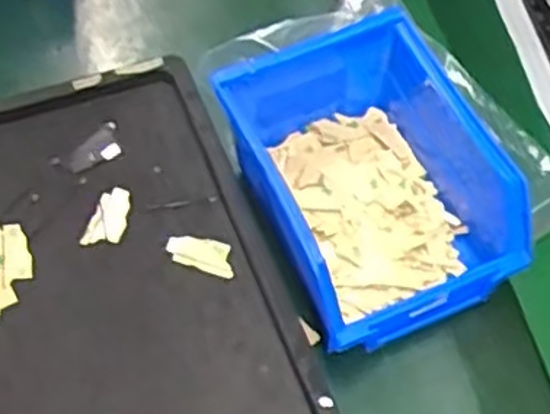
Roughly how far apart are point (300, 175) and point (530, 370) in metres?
0.151

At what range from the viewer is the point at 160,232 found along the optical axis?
0.433m

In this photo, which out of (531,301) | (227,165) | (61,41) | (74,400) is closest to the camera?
(74,400)

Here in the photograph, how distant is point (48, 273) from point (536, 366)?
0.807ft

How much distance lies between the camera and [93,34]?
0.540 m

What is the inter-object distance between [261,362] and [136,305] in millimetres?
68

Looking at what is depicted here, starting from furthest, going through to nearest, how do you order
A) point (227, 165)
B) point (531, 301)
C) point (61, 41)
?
point (61, 41), point (227, 165), point (531, 301)

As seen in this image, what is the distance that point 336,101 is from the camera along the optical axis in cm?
47.1

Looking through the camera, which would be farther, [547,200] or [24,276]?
[547,200]

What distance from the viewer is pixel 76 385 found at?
386 mm

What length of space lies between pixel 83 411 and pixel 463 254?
0.677ft

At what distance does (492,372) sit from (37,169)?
0.851 feet

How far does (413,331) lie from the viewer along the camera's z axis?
0.413 meters

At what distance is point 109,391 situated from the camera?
15.20 inches

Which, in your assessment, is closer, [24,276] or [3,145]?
[24,276]

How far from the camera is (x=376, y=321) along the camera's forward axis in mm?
385

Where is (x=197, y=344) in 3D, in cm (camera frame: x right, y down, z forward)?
(-3.8, 6.6, 40.0)

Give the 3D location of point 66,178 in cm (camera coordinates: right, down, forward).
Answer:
(-11.3, -1.5, 45.0)

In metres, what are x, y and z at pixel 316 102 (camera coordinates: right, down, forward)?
(0.023, -0.057, 0.464)

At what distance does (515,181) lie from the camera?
1.248 feet

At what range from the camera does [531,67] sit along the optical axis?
21.05 inches

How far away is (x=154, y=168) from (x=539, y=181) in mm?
211
